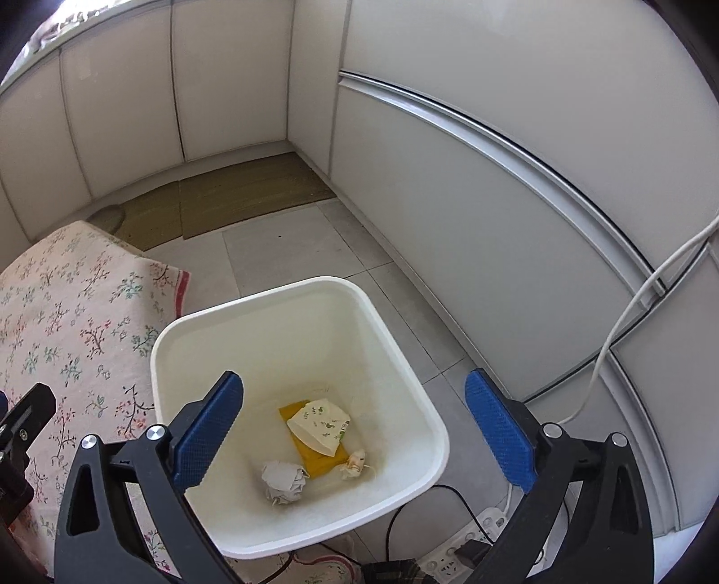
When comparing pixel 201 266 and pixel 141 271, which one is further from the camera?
pixel 201 266

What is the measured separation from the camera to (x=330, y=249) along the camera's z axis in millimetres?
695

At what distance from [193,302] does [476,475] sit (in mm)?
686

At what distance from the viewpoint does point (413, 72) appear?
33.7 cm

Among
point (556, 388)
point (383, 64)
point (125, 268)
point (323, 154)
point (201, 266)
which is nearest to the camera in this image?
point (125, 268)

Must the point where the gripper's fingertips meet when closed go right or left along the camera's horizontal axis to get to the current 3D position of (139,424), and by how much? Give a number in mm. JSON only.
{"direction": "left", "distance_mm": 185}

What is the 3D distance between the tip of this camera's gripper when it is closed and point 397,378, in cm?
12.6

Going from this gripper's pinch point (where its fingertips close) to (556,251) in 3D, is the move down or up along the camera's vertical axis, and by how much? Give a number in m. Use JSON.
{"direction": "up", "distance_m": 0.092}

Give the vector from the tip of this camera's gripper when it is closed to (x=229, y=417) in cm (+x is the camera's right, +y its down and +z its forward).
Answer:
(-4.8, 0.8, -4.0)

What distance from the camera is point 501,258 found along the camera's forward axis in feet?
1.159

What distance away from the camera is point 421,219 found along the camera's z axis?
48.1 cm

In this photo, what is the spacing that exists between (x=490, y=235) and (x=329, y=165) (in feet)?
1.743

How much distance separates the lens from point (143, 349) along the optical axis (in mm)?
216

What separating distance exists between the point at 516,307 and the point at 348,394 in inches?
11.06

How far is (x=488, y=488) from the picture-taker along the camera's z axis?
38.2 centimetres

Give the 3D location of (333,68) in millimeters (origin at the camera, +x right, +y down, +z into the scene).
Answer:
(-51, -560, 506)

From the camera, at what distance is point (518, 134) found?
0.252 m

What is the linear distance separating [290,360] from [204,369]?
112mm

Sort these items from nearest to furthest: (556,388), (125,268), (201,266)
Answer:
(125,268), (556,388), (201,266)

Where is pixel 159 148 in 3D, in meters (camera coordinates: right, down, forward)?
(-0.672, -0.517, 0.678)

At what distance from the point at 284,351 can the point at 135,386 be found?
182mm

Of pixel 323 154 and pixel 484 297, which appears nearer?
pixel 484 297

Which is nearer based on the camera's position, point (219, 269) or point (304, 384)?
point (304, 384)

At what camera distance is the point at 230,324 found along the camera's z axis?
25.9cm

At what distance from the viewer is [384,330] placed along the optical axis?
25.6cm

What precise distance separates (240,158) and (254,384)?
916 millimetres

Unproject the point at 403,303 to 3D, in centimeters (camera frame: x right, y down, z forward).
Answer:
(11.1, 1.4, 61.8)
